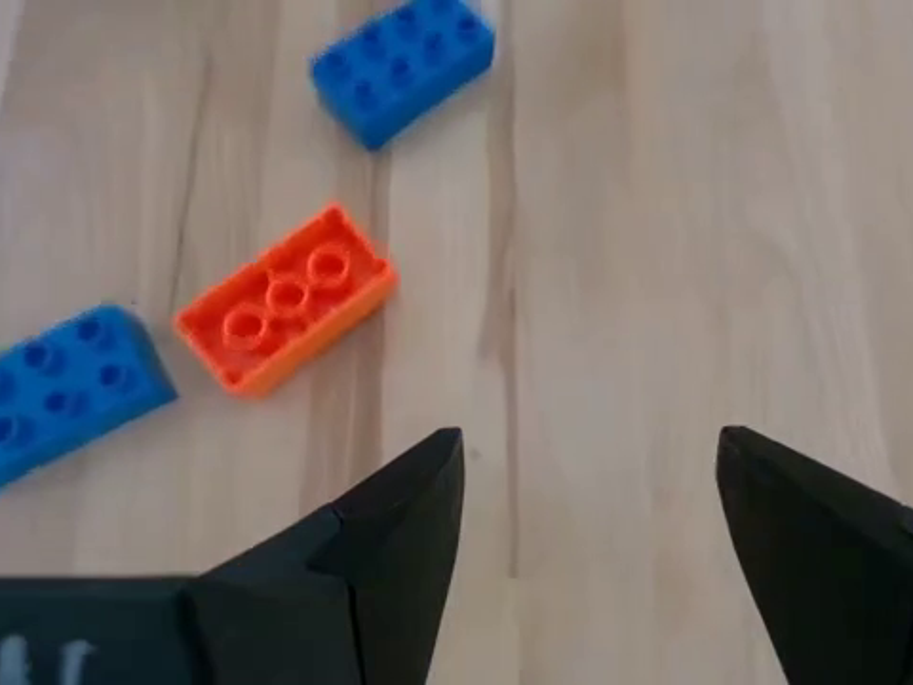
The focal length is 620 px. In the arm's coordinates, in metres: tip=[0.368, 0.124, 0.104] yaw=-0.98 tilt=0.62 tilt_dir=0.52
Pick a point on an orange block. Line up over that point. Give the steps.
Orange block: at (267, 320)
Going straight down, the gripper lands at: (546, 482)
Offset right in the image ≈ -0.090 m
Offset up in the image ≈ 0.047 m
Image right, in the arm's axes = (cos(yaw), sin(yaw)) = (cos(-0.98), sin(-0.98)) = (0.557, -0.830)
Image up, in the arm's axes = (-sin(yaw), cos(yaw)) = (0.830, 0.557)
Move = offset right * image right + offset up * image up = -0.090 * (0.557, -0.830) + 0.047 * (0.830, 0.557) = (-0.011, 0.101) m
New position = tip + move = (0.368, 0.124) + (-0.011, 0.101) = (0.357, 0.225) m
Distance to move = sqrt((-0.011)^2 + 0.101^2) = 0.102 m
Lined up to begin with (within 0.02 m)? 0.102 >= 0.02, so no
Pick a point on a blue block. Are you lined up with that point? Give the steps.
Blue block: at (77, 381)
Going straight down, the gripper lands at: (546, 482)
Offset right in the image ≈ -0.143 m
Offset up in the image ≈ 0.026 m
Image right, in the arm's axes = (cos(yaw), sin(yaw)) = (cos(-0.98), sin(-0.98)) = (0.557, -0.830)
Image up, in the arm's axes = (-sin(yaw), cos(yaw)) = (0.830, 0.557)
Move = offset right * image right + offset up * image up = -0.143 * (0.557, -0.830) + 0.026 * (0.830, 0.557) = (-0.058, 0.133) m
New position = tip + move = (0.368, 0.124) + (-0.058, 0.133) = (0.310, 0.257) m
Distance to move = sqrt((-0.058)^2 + 0.133^2) = 0.145 m
Lined up (within 0.02 m)? 0.145 >= 0.02, so no
